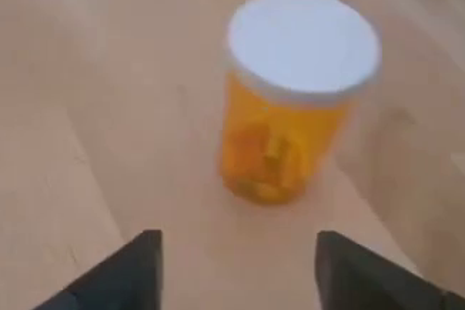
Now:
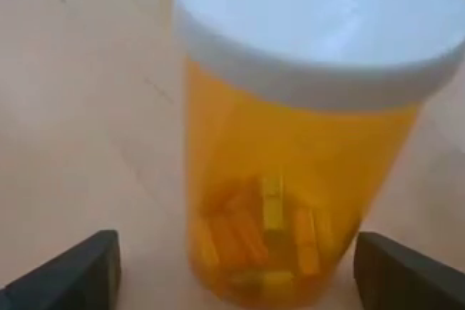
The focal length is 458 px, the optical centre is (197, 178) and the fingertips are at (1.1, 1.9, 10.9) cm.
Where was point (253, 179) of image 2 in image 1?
[265, 125]
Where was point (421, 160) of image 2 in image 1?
[374, 112]
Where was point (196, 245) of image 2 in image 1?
[224, 158]
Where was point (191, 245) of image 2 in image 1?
[221, 158]
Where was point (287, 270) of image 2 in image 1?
[273, 185]
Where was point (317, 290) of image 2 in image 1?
[292, 197]
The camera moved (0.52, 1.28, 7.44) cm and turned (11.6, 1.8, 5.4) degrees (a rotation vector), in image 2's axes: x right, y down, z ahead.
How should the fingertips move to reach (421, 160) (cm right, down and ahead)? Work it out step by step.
In image 1: (374, 112)
Lens distortion: small
Corrected for the turn = (374, 112) rotated by (-11.6, -1.8, -5.4) degrees = (353, 190)
Shift in x = 353 - 421 = -68 px
Pixels from centre = 353 - 197 = 156 px
Depth = (focal length × move right - pixels from centre × move ahead) / shift = (458 × 0.52 - 156 × 7.44) / (-68) = (238.16 - 1160.64) / (-68) = -922.48 / (-68) = 13.6 cm
Right of the camera = (x - centre x) × depth / focal length = (421 - 197) × 13.6 / 458 = 6.7 cm
Down from the camera = (y - centre y) × depth / focal length = (160 - 178) × 13.6 / 458 = -0.5 cm
From the fingertips = (right, down, depth) - fingertips = (6.7, -0.5, 13.6) - (1.1, 1.9, 10.9) = (5.6, -2.4, 2.7) cm
Between the fingers? no
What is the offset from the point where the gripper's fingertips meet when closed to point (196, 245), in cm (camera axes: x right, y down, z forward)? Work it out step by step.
In image 1: (224, 158)
Lens distortion: small, but the shift is too small to rely on once the turn is undone
Depth by eye ≈ 10.2 cm
Right of the camera = (x - centre x) × depth / focal length = (196 - 197) × 10.2 / 458 = 0.0 cm
Down from the camera = (y - centre y) × depth / focal length = (245 - 178) × 10.2 / 458 = 1.5 cm
From the fingertips = (right, down, depth) - fingertips = (0.0, 1.5, 10.2) - (1.1, 1.9, 10.9) = (-1.1, -0.4, -0.7) cm
Between the fingers? yes
